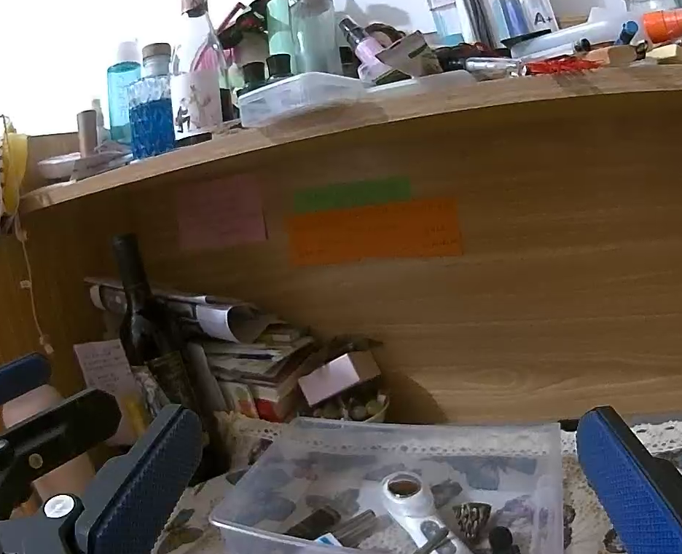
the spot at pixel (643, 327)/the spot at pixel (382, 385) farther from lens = The spot at pixel (382, 385).
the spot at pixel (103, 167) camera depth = 41 cm.
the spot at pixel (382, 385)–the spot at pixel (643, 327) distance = 32 cm.
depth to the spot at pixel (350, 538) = 35 cm.
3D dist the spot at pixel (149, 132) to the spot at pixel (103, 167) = 8 cm.
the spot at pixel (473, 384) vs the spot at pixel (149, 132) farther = The spot at pixel (473, 384).
